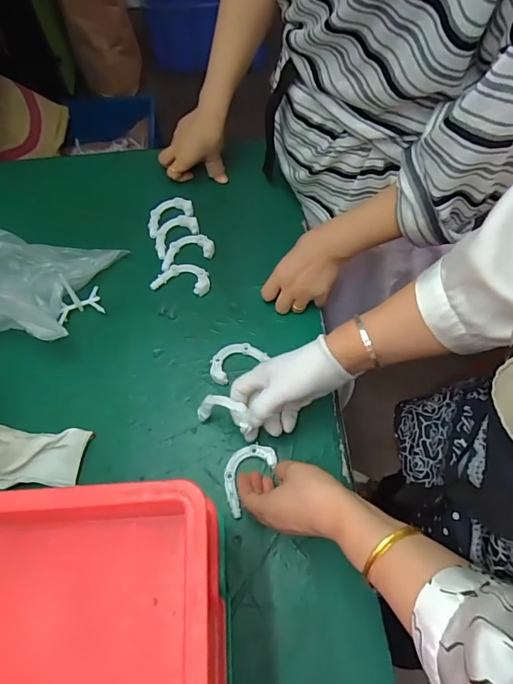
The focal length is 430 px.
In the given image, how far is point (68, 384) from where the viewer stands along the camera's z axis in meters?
0.559

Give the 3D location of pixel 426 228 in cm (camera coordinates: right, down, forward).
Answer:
(17.5, -11.7, 44.2)

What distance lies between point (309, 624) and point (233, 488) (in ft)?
0.520

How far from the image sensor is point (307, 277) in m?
0.555

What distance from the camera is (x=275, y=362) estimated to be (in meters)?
0.454

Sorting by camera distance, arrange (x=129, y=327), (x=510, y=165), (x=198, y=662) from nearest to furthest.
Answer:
1. (x=198, y=662)
2. (x=510, y=165)
3. (x=129, y=327)

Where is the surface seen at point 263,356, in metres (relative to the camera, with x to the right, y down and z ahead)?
(0.010, 0.020, 0.569)

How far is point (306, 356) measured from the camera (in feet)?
1.441

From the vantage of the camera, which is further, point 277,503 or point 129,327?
point 129,327

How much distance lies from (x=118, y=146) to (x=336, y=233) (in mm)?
1574

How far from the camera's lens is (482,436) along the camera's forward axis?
378 millimetres

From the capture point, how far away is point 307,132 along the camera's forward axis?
53.1cm

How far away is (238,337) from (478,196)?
0.326 m

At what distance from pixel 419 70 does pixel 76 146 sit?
5.812ft

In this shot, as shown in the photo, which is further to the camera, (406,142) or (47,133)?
(47,133)

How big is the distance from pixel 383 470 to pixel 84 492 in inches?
43.19

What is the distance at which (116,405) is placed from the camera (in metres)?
0.553

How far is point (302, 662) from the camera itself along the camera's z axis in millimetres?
437

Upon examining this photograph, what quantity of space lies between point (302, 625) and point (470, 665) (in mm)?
250

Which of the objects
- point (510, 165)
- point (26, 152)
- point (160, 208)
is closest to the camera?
point (510, 165)

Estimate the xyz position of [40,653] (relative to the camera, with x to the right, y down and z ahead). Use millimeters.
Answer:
(-159, 230, 316)

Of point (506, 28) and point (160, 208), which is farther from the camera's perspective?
point (160, 208)

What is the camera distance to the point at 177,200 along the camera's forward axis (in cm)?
67.7
